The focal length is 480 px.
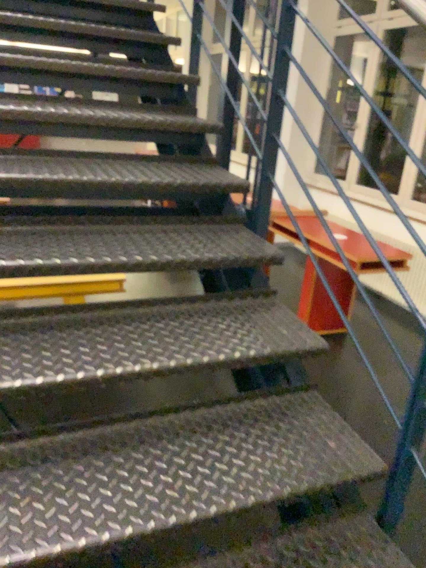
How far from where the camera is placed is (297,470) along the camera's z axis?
1.10m

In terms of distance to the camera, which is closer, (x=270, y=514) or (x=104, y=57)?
(x=270, y=514)

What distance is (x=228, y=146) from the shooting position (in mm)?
1984

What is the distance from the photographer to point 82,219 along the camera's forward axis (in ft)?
5.36

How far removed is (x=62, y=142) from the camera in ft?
5.68

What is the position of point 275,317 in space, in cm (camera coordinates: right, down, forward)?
(19, 12, 148)

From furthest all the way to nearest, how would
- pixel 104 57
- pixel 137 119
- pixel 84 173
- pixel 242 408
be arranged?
pixel 104 57 > pixel 137 119 > pixel 84 173 > pixel 242 408

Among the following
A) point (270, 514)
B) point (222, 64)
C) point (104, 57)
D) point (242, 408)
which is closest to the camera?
point (270, 514)

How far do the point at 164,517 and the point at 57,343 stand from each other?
487mm

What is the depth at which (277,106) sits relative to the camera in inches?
67.3

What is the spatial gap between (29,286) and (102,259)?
2412 millimetres

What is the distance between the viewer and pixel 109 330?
4.20 ft

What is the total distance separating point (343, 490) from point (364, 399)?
6.20 ft

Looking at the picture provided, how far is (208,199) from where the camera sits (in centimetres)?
183

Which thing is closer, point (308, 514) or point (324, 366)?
point (308, 514)

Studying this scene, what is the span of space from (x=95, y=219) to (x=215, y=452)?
0.90 m

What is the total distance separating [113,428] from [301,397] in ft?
1.79

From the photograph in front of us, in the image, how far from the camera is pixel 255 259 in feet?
5.00

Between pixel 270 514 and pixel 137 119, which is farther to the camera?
pixel 137 119

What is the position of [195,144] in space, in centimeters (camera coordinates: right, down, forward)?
(-7, -54, 192)

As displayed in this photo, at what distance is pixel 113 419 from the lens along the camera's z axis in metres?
1.18

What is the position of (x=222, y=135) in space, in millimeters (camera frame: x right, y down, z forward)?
(40, -581, 1955)

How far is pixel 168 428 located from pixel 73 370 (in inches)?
11.4
